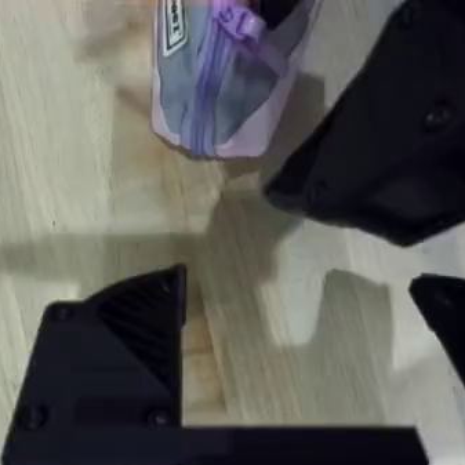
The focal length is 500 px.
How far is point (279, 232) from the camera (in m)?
0.303
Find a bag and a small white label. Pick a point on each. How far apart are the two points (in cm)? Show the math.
Bag: pixel (229, 43), depth: about 22.7 cm
Small white label: pixel (174, 35), depth: about 25.8 cm
Gap in the image plane: about 3.1 cm
Depth gap = 25.8 - 22.7 = 3.1 cm
Total distance = sqrt(gap in the image plane^2 + depth gap^2) = sqrt(3.1^2 + 3.1^2) = 4.4 cm
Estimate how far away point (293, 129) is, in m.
0.308
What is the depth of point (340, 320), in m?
0.301
